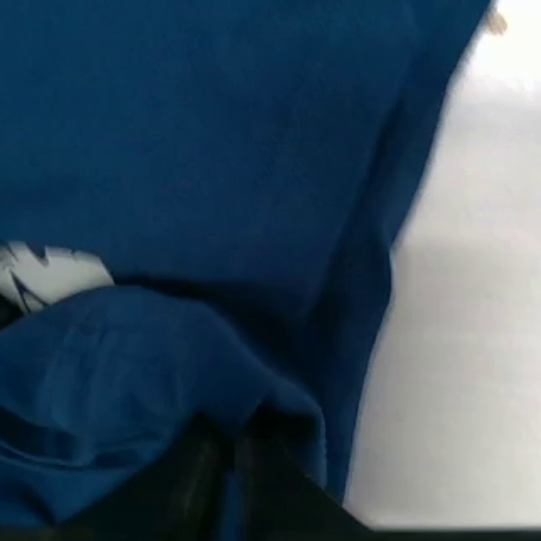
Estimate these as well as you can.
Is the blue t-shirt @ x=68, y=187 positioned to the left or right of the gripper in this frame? left
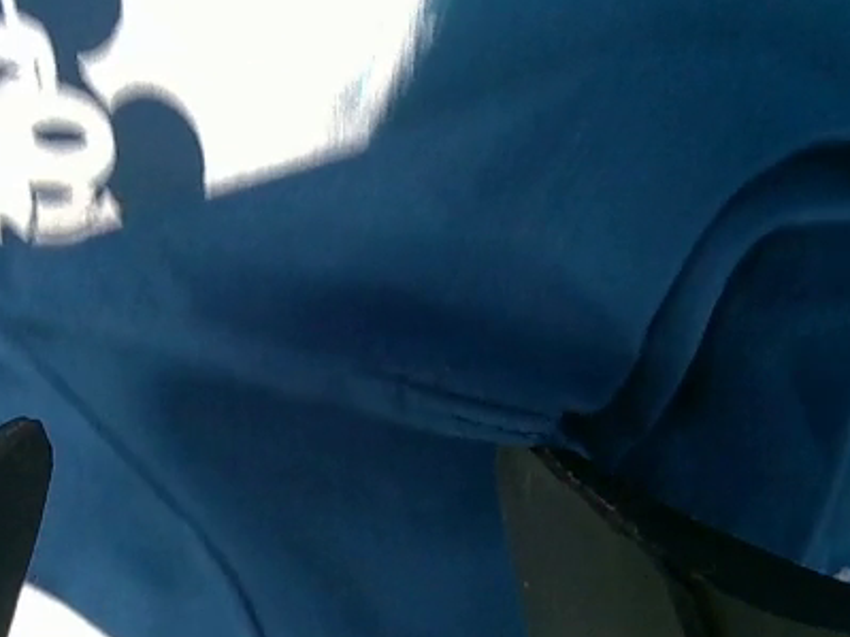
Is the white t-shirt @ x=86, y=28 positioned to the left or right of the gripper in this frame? left
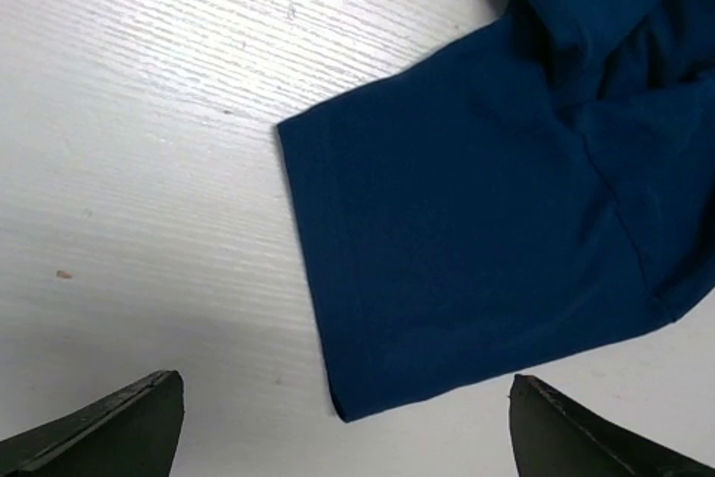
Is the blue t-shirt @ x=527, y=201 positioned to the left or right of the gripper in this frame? right
